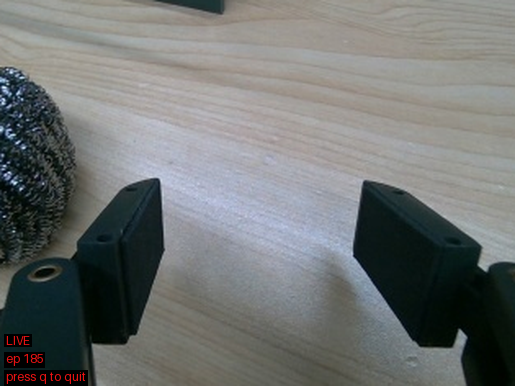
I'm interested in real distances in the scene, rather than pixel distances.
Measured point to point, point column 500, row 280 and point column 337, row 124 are 9 centimetres apart.
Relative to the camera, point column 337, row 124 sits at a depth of 14 centimetres.
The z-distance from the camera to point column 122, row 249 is 6 centimetres.
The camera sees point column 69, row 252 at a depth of 11 centimetres.
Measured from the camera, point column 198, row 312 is 11 centimetres away.
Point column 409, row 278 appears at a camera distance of 8 centimetres.
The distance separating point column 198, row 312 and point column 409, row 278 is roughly 6 centimetres.
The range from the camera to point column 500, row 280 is 7 centimetres.
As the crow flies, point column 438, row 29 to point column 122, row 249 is 18 centimetres.
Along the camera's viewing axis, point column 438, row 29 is 18 centimetres out.
